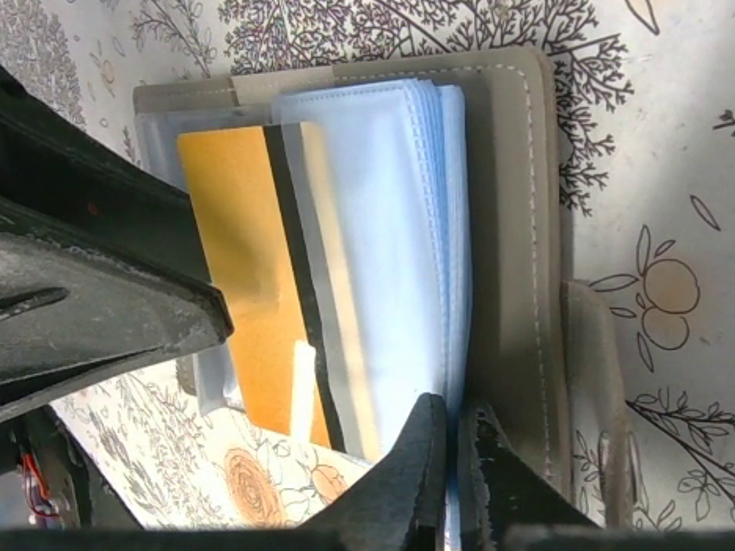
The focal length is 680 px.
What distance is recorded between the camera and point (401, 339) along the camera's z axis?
150 millimetres

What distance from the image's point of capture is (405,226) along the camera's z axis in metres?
0.138

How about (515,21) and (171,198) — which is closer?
(515,21)

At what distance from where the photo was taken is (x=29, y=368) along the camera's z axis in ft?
0.588

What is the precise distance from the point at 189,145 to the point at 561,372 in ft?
0.350

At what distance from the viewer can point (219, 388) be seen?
0.239 metres

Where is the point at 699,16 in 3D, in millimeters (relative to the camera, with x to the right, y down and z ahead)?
(49, -38, 96)

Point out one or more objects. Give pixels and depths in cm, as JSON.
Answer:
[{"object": "card holder", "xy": [537, 222], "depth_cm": 12.2}, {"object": "orange-yellow card", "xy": [234, 253], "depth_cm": 18.2}]

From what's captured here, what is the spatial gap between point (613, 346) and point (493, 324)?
2.5 centimetres

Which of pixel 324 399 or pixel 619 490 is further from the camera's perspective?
pixel 324 399

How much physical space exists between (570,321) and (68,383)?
0.405ft

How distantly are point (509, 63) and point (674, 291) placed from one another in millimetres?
49

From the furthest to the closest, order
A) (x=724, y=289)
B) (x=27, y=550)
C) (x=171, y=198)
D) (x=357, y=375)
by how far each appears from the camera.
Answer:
1. (x=171, y=198)
2. (x=357, y=375)
3. (x=724, y=289)
4. (x=27, y=550)

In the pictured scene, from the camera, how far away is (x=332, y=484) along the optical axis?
0.697 ft

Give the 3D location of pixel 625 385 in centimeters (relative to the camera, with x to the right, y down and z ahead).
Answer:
(4.8, 2.0, 12.1)

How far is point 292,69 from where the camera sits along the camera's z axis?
17.2 cm

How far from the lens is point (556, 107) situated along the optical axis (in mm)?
118

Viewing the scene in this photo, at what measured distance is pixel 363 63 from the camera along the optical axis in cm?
15.3
